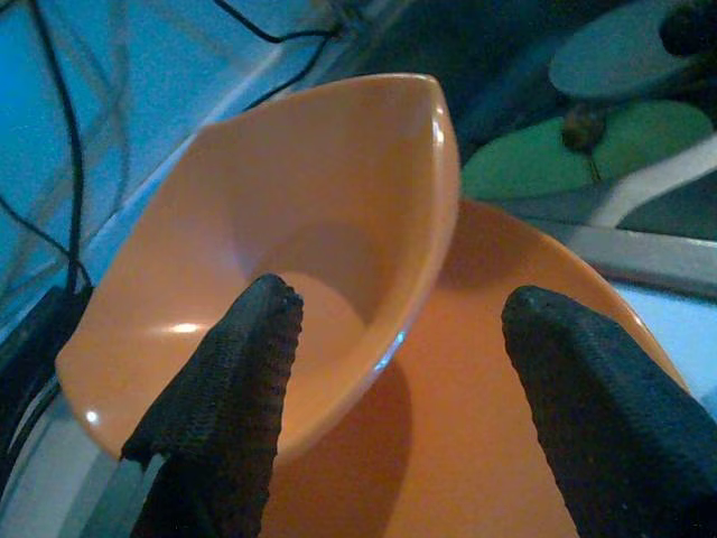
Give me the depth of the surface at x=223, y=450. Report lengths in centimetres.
roughly 6.2 centimetres
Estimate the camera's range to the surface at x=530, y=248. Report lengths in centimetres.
roughly 17.1 centimetres
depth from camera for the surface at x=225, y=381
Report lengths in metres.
roughly 0.066 metres
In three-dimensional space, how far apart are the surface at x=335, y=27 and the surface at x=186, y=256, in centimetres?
roughly 36.5 centimetres
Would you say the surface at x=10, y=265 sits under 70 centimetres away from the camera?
yes
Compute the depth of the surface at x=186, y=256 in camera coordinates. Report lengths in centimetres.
roughly 25.2 centimetres
